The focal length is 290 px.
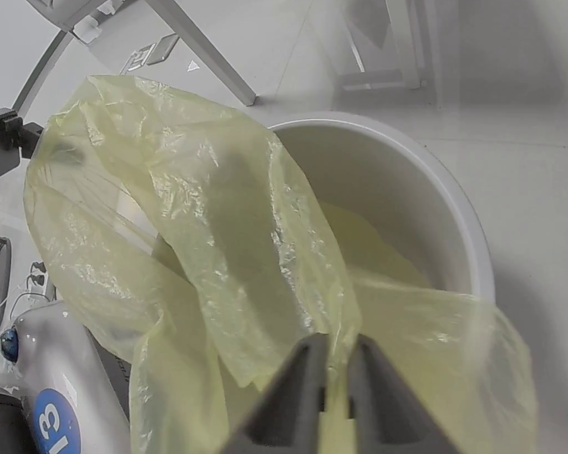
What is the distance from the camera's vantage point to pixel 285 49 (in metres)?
0.568

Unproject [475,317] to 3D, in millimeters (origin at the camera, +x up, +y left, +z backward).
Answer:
(-43, -83, -109)

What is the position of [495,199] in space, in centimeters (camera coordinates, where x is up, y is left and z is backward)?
(2.8, -26.7, -30.4)

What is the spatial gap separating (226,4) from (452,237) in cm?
102.5

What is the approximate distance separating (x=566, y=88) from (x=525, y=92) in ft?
0.233

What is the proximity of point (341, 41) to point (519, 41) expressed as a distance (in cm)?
34.2

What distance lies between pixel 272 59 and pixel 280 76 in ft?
0.238

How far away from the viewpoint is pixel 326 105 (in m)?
0.471

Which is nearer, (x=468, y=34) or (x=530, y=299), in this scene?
(x=530, y=299)

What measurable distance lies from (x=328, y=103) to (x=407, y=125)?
0.502ft

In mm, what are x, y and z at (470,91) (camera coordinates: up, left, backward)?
(202, -281, -346)

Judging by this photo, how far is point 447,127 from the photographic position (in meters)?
0.355

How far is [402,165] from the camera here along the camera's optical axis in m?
0.154

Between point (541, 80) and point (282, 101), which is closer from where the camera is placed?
point (541, 80)

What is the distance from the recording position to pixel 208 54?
1.447ft

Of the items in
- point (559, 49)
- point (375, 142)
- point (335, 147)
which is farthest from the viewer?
point (559, 49)

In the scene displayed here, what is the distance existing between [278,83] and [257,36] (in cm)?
21.7

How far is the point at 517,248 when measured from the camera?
27.9 cm

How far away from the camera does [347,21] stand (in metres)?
0.507

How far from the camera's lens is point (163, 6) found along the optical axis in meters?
0.348

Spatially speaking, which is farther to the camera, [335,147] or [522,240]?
[522,240]

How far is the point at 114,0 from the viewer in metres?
1.572

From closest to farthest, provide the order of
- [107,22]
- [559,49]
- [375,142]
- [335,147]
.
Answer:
[375,142] → [335,147] → [559,49] → [107,22]
